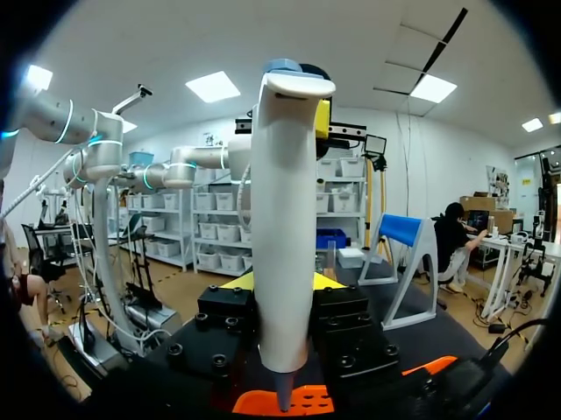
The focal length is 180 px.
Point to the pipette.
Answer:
[285, 227]

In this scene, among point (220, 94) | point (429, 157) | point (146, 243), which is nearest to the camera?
point (220, 94)

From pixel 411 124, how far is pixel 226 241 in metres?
3.491

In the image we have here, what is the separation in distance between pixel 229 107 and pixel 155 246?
2757 millimetres

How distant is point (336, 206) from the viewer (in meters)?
2.117

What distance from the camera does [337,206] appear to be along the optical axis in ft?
6.921

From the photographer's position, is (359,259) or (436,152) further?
(436,152)

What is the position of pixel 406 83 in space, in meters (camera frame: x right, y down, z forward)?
(1.604, -1.588, 1.639)

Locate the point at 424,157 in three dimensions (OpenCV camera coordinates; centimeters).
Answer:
(235.5, -79.2, 237.0)

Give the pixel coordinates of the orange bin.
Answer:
(307,402)

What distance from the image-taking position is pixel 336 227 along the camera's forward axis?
2.637 meters

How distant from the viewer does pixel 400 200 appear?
8.024 feet

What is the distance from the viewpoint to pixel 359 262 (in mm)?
797

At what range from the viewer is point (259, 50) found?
1.419 m

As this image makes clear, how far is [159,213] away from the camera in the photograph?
10.298ft

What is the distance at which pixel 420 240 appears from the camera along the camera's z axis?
0.312m

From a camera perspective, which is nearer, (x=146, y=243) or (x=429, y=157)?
(x=429, y=157)

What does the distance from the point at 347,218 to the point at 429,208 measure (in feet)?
4.835

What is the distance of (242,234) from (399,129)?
2929 mm
